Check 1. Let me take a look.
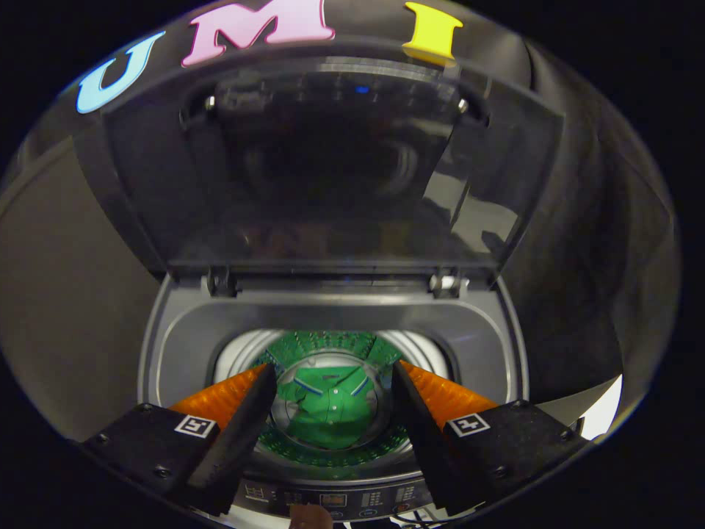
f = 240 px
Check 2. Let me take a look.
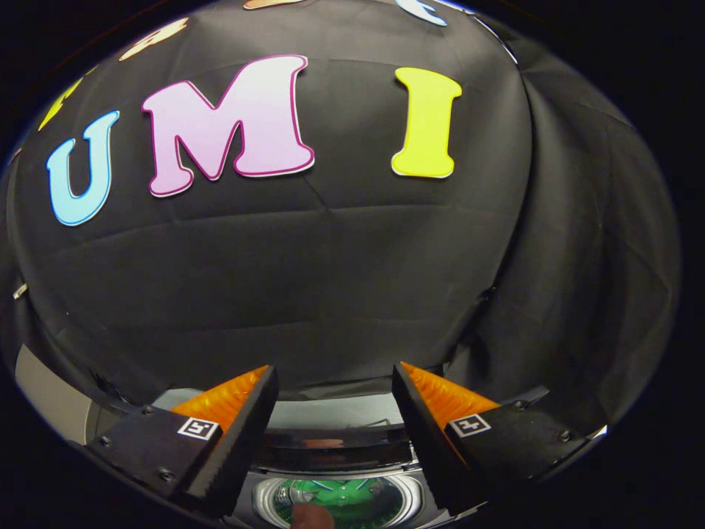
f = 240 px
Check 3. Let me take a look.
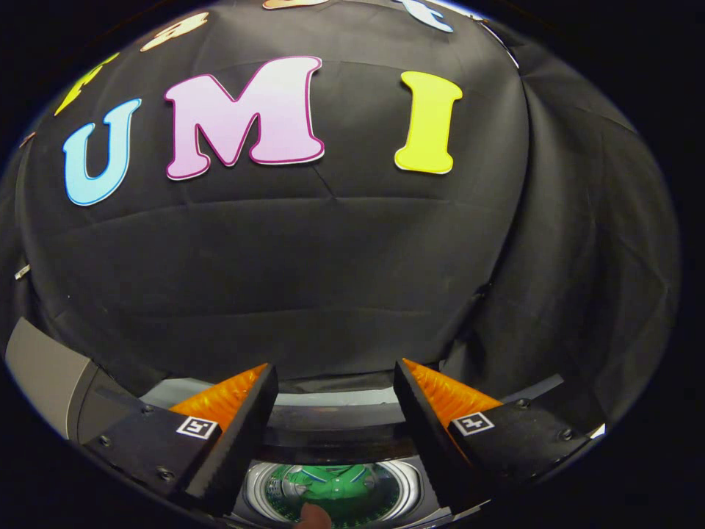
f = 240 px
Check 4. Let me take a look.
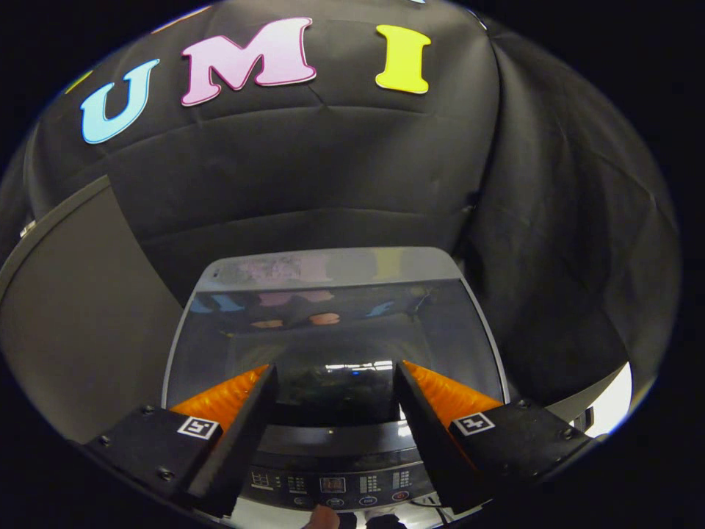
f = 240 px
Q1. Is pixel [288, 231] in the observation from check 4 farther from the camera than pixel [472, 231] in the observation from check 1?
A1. Yes.

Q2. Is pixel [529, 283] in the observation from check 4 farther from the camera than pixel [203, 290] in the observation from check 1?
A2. Yes.

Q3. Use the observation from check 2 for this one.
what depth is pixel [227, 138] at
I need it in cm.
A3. 37

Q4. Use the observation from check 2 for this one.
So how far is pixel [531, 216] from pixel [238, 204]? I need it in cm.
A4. 76

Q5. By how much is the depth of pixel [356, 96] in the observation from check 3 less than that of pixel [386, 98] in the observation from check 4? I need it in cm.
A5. 10

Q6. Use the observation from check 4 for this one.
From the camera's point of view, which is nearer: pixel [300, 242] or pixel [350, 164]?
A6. pixel [350, 164]

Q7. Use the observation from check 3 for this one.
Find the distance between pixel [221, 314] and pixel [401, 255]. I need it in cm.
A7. 54

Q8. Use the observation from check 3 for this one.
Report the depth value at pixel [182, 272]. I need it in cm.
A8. 53

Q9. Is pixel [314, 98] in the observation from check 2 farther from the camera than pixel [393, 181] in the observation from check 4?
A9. No.

